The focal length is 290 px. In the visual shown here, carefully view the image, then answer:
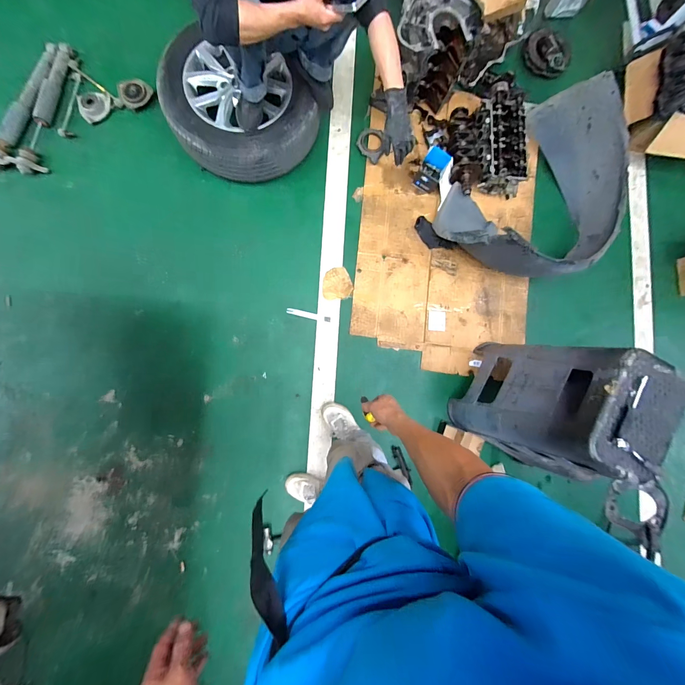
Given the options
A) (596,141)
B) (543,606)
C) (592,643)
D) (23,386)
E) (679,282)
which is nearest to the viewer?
(592,643)

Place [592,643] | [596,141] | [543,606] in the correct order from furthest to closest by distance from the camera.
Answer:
[596,141] > [543,606] > [592,643]

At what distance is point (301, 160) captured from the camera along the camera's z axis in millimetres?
1339

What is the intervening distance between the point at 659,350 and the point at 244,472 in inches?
89.76

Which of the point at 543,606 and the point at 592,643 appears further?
the point at 543,606

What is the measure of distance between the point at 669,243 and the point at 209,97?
8.127 feet

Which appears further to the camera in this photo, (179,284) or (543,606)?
(179,284)

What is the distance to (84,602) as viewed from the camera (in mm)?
1255

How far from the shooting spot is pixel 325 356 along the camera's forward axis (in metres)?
1.322

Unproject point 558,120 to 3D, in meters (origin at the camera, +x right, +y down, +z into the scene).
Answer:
(1.024, -1.050, 1.396)

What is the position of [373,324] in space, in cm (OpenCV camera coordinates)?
(14.0, -8.2, 135.0)

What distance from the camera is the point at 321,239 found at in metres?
1.370

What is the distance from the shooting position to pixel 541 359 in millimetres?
946

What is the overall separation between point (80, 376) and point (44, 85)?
1.292 m

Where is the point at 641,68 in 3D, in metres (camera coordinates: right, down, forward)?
(1.564, -1.431, 1.540)

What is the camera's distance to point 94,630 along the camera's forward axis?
1287 millimetres

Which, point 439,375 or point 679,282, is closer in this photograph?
point 439,375

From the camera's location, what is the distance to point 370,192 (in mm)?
1401

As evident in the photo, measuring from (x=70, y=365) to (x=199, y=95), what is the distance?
1248 mm

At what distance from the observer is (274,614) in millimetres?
323

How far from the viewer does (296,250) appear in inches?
53.38

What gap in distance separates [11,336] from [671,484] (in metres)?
2.981

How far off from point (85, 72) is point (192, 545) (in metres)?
2.151
